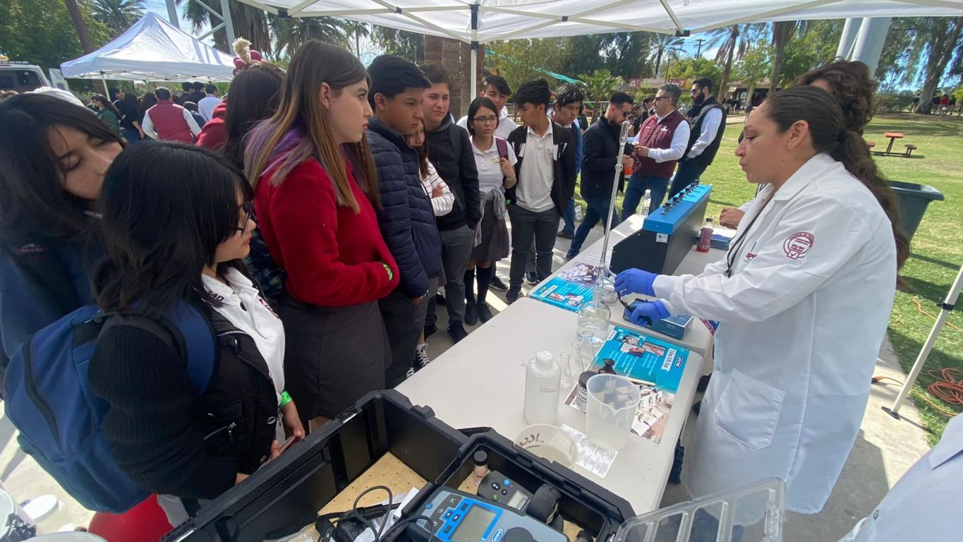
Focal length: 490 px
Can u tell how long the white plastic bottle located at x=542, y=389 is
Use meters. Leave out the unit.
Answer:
0.16
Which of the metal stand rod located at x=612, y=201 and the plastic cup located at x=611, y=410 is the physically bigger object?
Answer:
metal stand rod
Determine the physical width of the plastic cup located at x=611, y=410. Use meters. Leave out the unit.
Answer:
0.11
